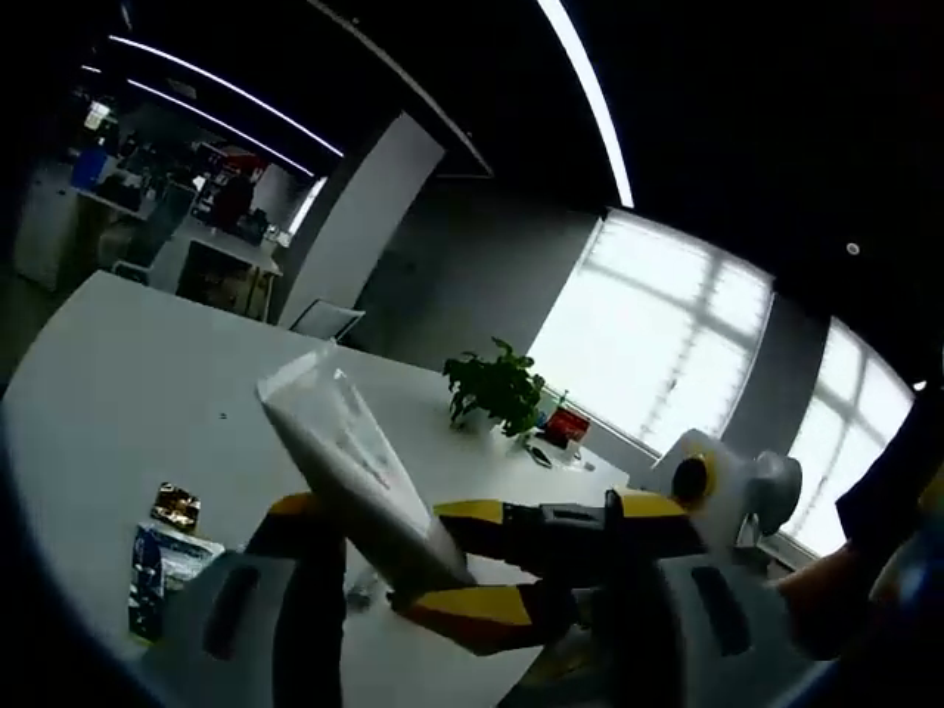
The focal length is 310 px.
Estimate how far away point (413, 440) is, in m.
0.80
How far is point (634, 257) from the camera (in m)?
2.42
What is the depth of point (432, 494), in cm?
60.0
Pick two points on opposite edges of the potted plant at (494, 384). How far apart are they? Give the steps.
Real size ~ 35.1 cm
Edges: (446, 374), (540, 395)
Size in the image = sqrt((540 - 446)**2 + (395 - 374)**2) = 96 px
